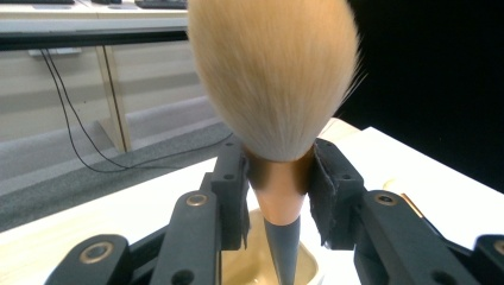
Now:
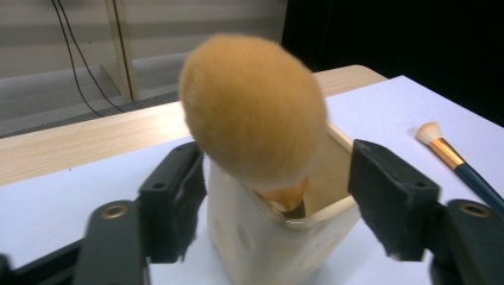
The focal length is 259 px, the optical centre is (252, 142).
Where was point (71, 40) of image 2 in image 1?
[67, 102]
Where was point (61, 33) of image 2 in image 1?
[57, 97]
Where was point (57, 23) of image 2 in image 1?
[54, 88]
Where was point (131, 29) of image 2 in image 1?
[124, 86]
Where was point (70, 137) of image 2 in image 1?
[70, 222]
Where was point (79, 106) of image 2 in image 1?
[72, 161]
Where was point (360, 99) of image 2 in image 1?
hidden
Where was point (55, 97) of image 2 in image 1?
[50, 155]
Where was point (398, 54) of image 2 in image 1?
[372, 95]
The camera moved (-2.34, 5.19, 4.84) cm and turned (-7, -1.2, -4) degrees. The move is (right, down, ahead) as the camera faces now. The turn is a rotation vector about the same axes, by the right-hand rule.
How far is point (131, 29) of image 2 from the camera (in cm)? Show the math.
Match in image 1: (124, 86)
Lens distortion: small
Without the rotation = (124, 86) rotated by (7, 1.2, 4) degrees = (132, 44)
Parallax in y = 44 - 29 = 15 px
Pixels from centre = 44 - 142 = -98 px
Depth = (focal length * move down - pixels from centre * move ahead) / parallax = (259 * 5.19 - (-98) * 4.84) / 15 = (1344.21 - (-474.32)) / 15 = 1818.53 / 15 = 121.2 cm
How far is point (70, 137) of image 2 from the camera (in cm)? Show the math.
Match in image 1: (70, 222)
Lens distortion: small
Without the rotation = (70, 222) rotated by (7, 1.2, 4) degrees = (79, 176)
Parallax in y = 176 - 137 = 39 px
Pixels from centre = 176 - 142 = 34 px
Depth = (focal length * move down - pixels from centre * move ahead) / parallax = (259 * 5.19 - 34 * 4.84) / 39 = (1344.21 - 164.56) / 39 = 1179.65 / 39 = 30.2 cm
